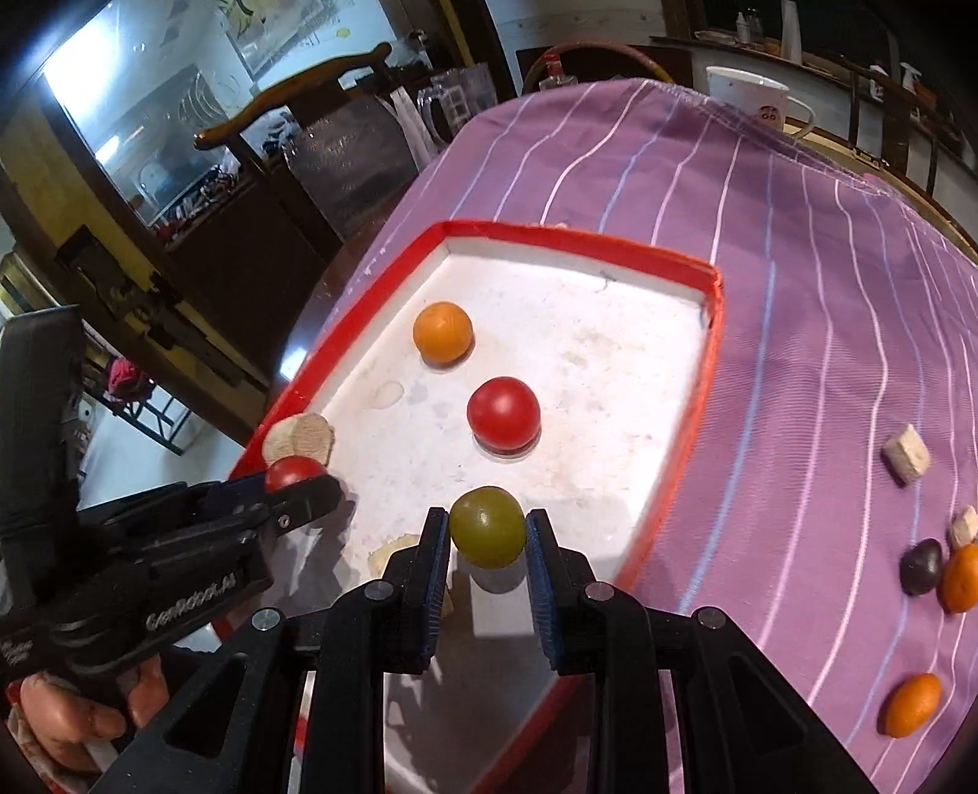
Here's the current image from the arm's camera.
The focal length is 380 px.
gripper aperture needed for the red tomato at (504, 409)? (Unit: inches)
It measures about 1.2in.
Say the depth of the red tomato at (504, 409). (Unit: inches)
6.2in or so.
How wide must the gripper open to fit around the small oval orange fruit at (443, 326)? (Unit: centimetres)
Just about 3.2cm.
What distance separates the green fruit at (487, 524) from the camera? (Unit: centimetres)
Its depth is about 11.7cm.
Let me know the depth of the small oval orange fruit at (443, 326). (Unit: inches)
Its depth is about 7.6in.
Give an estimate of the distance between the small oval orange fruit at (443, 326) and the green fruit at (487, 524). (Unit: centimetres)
That's roughly 11.6cm.
